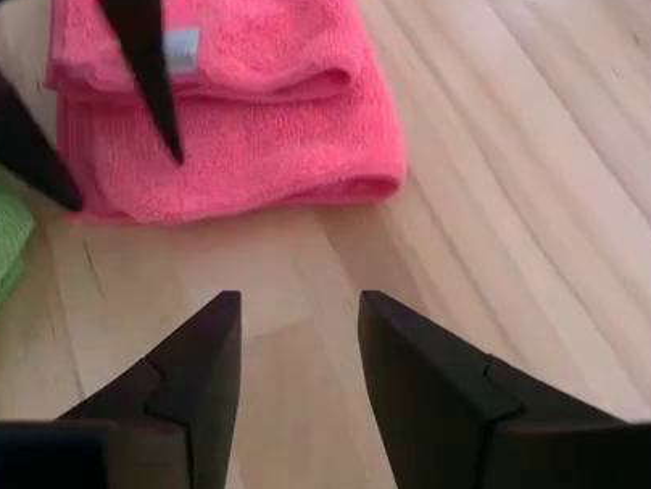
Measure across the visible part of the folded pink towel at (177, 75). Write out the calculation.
Real size ≈ 14.6 cm
Endpoints: (53, 90), (373, 54)
Size in the image = √((373 − 53)² + (90 − 54)²) = 322 px
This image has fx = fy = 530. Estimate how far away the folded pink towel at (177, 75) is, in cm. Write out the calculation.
Depth = focal length × real size / size in the image = 530 × 14.6 / 322 = 24.0 cm
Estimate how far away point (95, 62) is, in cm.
22.9
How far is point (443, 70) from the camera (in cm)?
26.8
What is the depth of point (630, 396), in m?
0.200
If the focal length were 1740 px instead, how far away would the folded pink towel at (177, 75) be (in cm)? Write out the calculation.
Depth = focal length × real size / size in the image = 1740 × 14.6 / 322 = 78.9 cm
